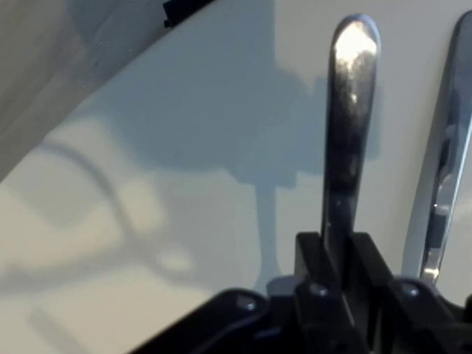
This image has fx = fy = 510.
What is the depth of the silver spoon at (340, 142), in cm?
15.7
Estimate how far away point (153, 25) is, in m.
1.005
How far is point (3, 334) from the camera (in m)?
0.281
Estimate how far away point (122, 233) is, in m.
0.254
